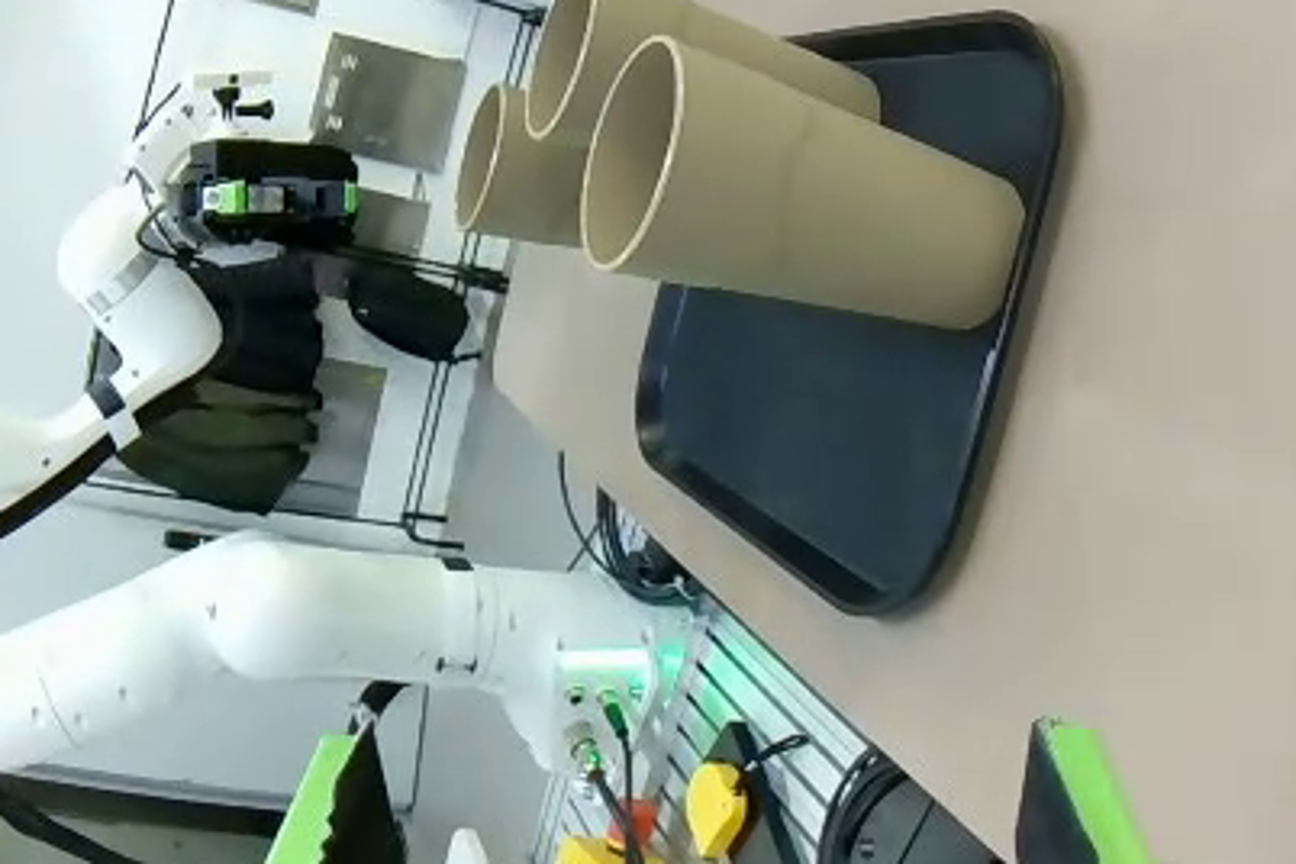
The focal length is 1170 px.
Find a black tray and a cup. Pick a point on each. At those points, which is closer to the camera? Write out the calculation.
Black tray: at (817, 427), depth ~ 56.2 cm
Cup: at (730, 182), depth ~ 37.7 cm
Depths: 37.7 < 56.2
Closer: cup
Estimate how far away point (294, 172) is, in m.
0.879
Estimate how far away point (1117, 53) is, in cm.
41.0
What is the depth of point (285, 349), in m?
3.915
